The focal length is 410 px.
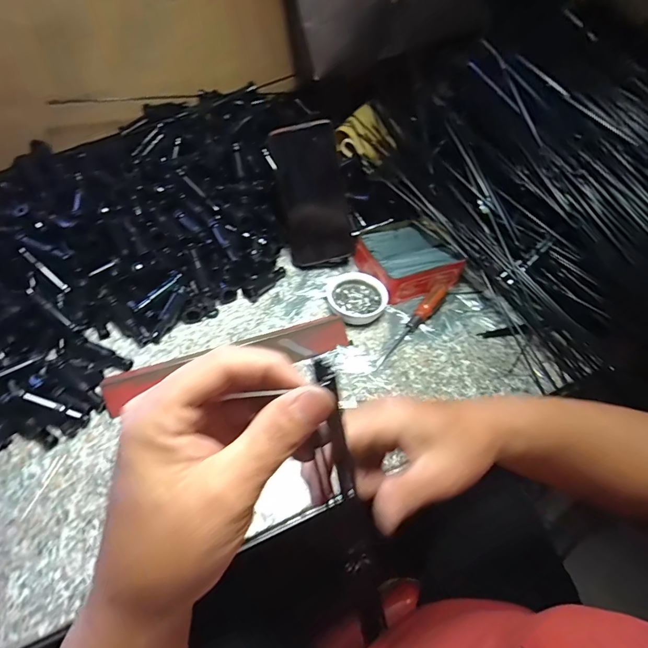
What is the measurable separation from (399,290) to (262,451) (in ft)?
1.29

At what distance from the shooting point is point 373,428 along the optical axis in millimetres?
250

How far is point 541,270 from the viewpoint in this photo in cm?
53.4

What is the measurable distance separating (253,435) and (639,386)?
54.7 centimetres

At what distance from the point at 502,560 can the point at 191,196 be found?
0.67 m

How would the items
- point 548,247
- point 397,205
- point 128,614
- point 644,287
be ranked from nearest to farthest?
point 128,614 → point 644,287 → point 548,247 → point 397,205

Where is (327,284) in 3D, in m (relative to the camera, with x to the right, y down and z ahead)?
(0.005, -0.053, 0.553)

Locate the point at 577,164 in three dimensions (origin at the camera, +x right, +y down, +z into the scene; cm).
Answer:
(30.8, -19.4, 50.3)

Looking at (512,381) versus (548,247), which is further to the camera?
(548,247)

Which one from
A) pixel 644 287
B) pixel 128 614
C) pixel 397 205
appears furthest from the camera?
pixel 397 205

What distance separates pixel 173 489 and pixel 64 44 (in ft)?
2.21

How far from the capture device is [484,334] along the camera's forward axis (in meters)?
0.52

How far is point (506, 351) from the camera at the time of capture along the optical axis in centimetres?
50.9

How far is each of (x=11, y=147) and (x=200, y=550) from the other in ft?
2.36

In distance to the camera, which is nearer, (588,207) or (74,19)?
(588,207)

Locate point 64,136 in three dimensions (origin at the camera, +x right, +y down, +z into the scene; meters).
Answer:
(-0.385, -0.278, 0.614)

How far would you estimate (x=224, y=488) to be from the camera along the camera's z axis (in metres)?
0.16

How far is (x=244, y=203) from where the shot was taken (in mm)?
555

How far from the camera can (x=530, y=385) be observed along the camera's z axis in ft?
1.57

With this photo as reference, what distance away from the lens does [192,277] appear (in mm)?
527

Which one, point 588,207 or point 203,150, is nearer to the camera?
point 588,207

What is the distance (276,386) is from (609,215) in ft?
1.61

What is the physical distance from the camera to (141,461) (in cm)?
15.4
